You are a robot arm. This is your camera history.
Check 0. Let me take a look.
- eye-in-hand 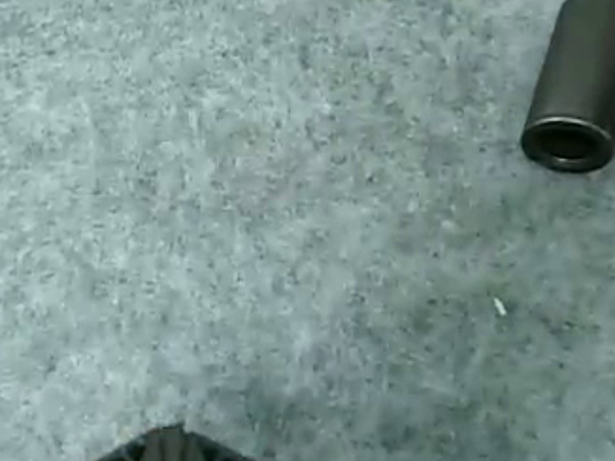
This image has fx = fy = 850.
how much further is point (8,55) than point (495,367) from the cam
25 mm

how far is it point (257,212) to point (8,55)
69 mm

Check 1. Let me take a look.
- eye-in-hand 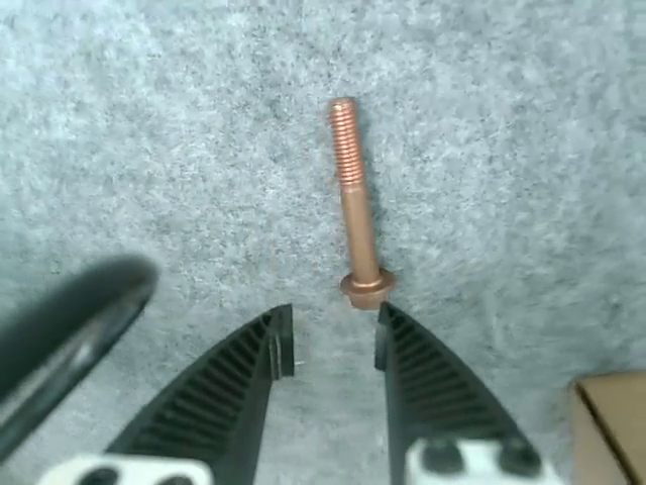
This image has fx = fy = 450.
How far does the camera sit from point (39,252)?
189 mm

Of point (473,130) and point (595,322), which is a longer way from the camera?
point (595,322)

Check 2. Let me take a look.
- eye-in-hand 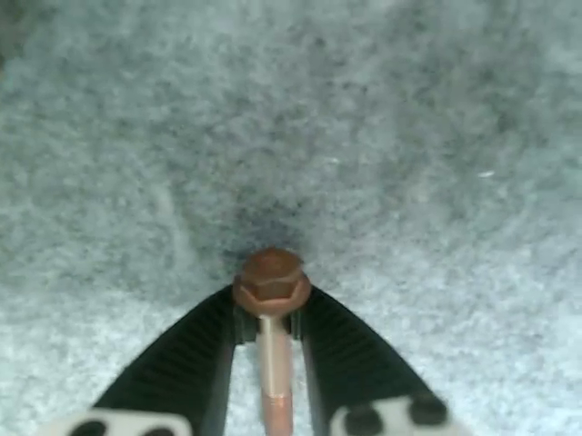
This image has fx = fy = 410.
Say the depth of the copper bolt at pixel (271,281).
105 mm

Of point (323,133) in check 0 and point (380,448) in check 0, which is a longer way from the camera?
point (323,133) in check 0

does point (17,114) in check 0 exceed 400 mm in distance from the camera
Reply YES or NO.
NO

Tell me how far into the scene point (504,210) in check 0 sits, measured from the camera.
182 mm

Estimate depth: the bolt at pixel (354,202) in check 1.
160 mm

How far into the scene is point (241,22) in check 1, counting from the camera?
143 mm

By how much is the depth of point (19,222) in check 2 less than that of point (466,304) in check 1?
82 mm

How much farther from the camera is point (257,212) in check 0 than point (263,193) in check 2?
72 mm

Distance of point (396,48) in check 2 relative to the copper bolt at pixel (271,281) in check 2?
64 mm

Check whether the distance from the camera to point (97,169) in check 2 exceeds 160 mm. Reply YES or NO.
NO

